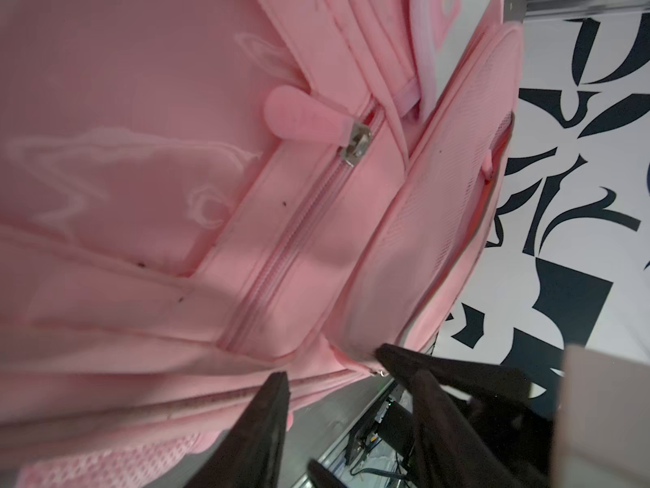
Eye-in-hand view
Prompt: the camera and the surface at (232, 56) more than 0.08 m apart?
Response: no

